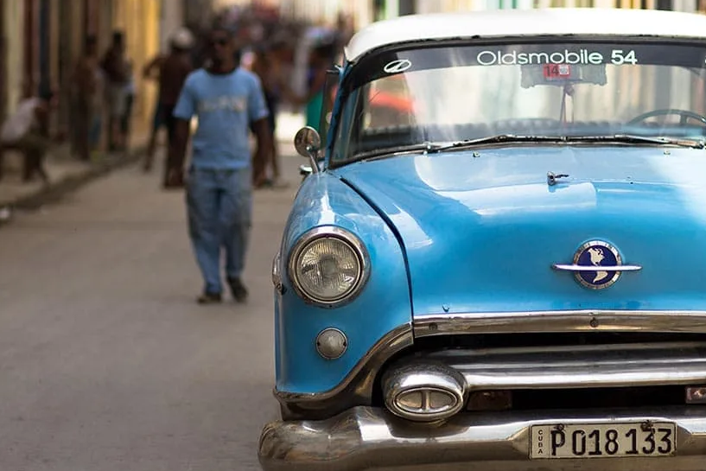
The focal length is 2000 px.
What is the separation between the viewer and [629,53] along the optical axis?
701cm

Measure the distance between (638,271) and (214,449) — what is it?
102 inches

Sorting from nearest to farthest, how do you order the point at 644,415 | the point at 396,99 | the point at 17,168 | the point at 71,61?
the point at 644,415, the point at 396,99, the point at 17,168, the point at 71,61

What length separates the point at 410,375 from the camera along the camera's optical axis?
222 inches

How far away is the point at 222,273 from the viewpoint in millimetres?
14111

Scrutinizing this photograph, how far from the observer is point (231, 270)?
1237 centimetres

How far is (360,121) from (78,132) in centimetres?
2022

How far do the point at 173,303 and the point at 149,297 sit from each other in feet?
1.09

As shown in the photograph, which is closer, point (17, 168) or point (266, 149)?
point (266, 149)

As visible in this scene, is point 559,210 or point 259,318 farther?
point 259,318

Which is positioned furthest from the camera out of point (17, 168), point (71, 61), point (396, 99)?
point (71, 61)

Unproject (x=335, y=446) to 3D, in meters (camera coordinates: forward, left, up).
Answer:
(5.71, 0.05, -0.60)

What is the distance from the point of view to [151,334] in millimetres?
10964

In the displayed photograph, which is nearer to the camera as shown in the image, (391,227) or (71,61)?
(391,227)

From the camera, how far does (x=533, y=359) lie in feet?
18.6

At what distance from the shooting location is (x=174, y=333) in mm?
11039

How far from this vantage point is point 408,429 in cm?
567

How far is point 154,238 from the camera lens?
654 inches

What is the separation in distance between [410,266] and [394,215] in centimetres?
27

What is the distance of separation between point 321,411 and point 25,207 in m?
14.6

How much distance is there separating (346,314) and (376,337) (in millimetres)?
116

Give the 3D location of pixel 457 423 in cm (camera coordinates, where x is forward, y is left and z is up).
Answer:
(564, -29, -53)

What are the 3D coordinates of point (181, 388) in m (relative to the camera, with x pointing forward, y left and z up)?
(9.21, 0.79, -0.70)
